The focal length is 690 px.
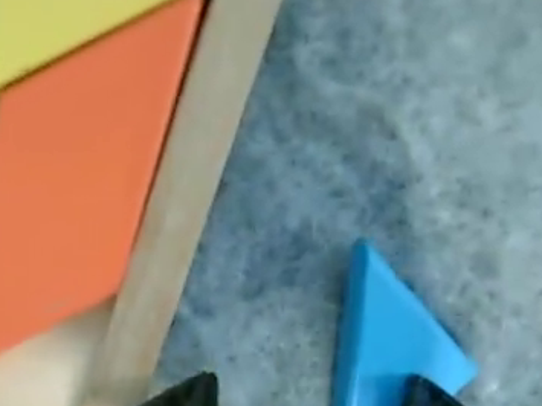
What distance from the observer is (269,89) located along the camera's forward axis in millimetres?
117

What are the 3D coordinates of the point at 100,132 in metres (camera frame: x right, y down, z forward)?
(-0.026, -0.011, 0.106)

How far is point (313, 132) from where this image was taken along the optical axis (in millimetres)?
118

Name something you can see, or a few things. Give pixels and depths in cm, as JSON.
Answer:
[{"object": "blue triangle", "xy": [385, 350], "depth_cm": 11.9}]

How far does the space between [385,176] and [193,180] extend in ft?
0.110

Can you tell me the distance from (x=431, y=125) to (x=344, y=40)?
2.1cm

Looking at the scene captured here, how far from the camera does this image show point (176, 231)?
112 millimetres

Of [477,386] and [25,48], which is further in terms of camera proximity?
[477,386]

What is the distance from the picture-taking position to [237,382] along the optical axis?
0.123 meters

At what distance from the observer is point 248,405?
0.406 feet

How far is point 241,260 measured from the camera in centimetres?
12.0

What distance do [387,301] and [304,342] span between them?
1.7 centimetres

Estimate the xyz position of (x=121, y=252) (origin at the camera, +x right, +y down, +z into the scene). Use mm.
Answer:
(-24, 8, 110)

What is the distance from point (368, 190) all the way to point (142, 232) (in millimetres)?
39

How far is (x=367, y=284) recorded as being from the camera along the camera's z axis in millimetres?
118

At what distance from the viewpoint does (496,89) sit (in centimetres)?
11.9
